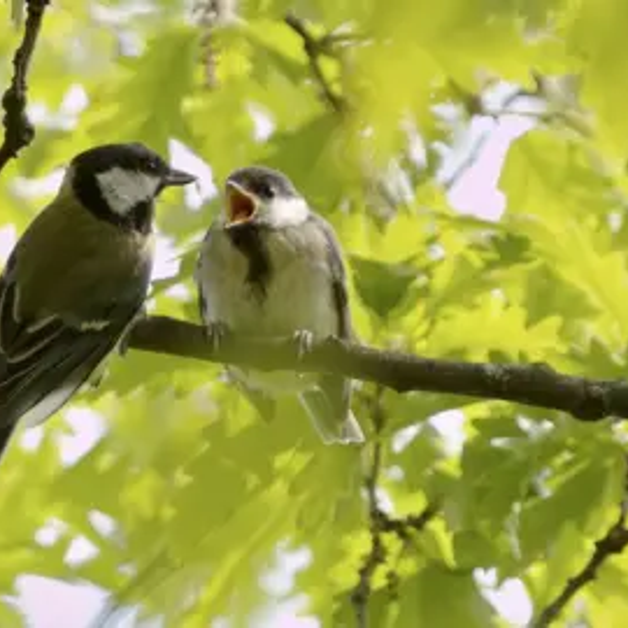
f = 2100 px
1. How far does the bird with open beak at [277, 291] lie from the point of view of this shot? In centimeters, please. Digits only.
68.0
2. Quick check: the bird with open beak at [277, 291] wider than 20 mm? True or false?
true
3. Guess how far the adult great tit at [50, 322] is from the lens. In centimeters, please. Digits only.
62.0
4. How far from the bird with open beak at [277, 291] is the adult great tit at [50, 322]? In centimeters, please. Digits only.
9.1
